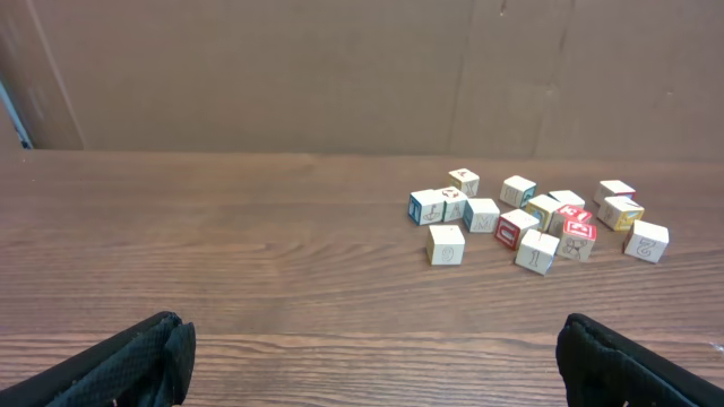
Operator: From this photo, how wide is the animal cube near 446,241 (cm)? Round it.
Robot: 4 centimeters.
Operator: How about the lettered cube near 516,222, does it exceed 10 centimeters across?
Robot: No.
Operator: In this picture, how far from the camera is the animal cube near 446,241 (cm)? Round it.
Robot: 36 centimeters.
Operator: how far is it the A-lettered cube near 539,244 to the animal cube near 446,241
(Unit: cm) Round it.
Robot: 9 centimeters.
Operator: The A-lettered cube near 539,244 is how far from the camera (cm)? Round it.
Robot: 36 centimeters.
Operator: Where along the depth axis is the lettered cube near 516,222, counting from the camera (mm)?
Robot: 389 millimeters.
